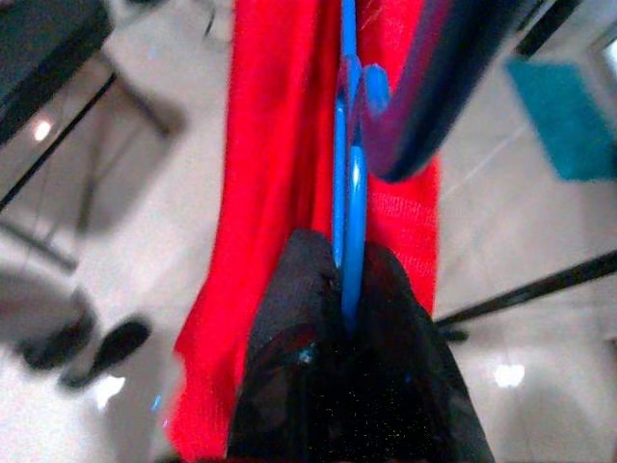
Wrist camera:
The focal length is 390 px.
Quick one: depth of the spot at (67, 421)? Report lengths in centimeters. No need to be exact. Around 68 centimeters.
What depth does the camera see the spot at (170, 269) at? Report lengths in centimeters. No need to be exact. Somewhere near 81 centimeters.
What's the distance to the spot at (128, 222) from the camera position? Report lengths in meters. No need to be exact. Looks like 0.84 meters.
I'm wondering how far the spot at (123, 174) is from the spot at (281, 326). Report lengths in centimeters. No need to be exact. approx 92 centimeters
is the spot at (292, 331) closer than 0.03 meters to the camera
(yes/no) no
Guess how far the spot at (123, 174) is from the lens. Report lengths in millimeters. Looks like 876 millimeters.
